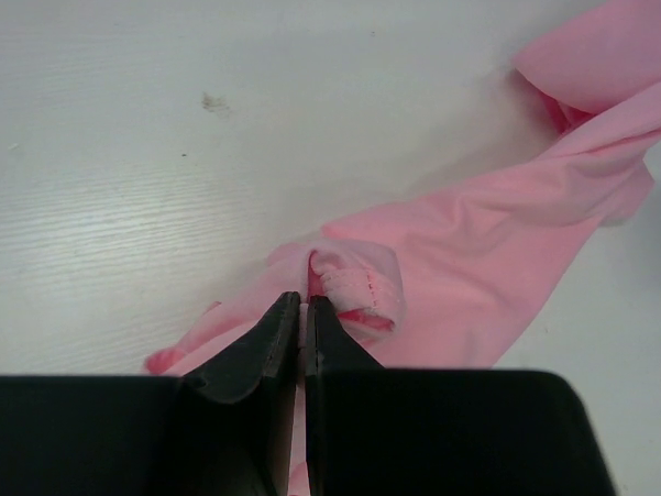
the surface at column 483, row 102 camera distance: 14.0 inches
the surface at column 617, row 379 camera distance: 13.3 inches
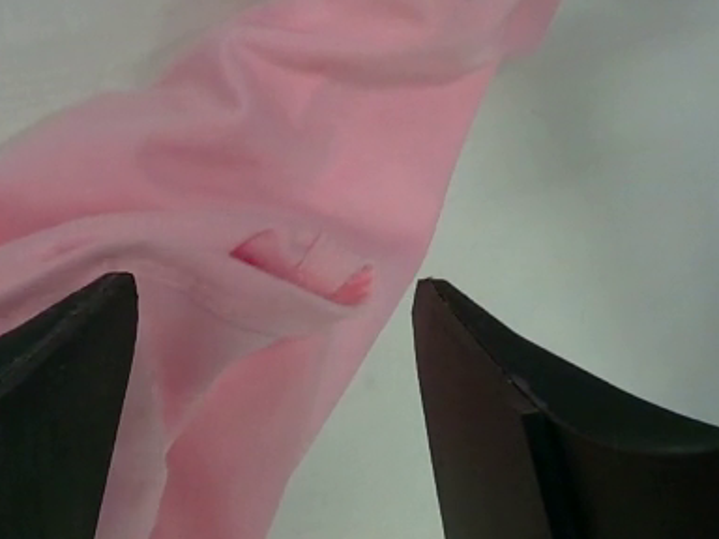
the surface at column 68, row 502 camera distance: 4.3 inches
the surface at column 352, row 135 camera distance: 9.9 inches
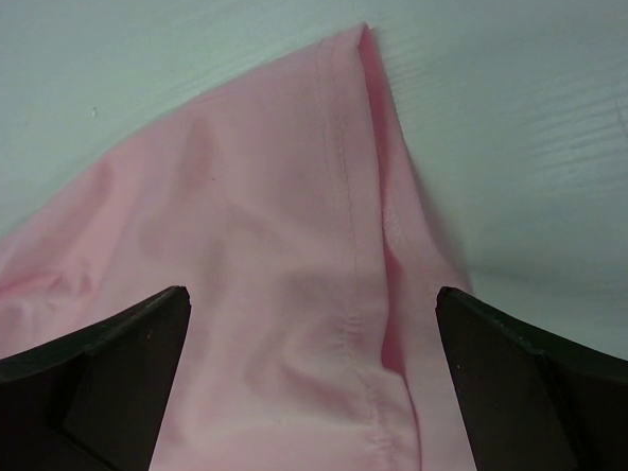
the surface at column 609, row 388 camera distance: 2.4 inches
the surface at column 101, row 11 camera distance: 7.8 inches
